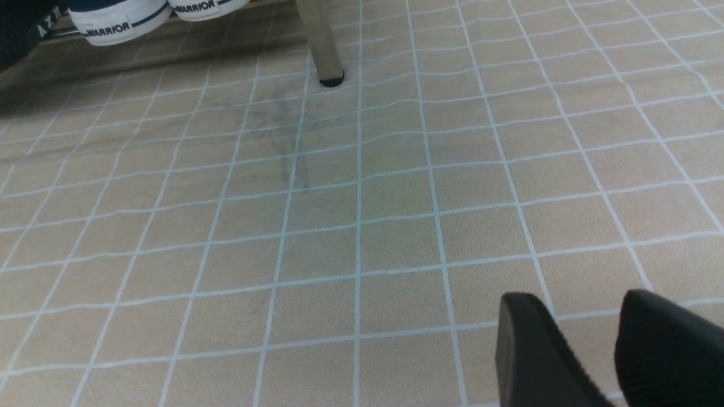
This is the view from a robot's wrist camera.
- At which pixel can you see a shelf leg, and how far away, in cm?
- <323, 44>, 39.9 cm
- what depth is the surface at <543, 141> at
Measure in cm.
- Estimated at 31.9 cm.
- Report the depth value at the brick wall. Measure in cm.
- I can't tell, because I don't see any brick wall.
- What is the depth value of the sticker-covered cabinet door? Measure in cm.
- I don't see the sticker-covered cabinet door anywhere in the frame.
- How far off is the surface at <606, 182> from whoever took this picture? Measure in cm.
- 28.6 cm or so.
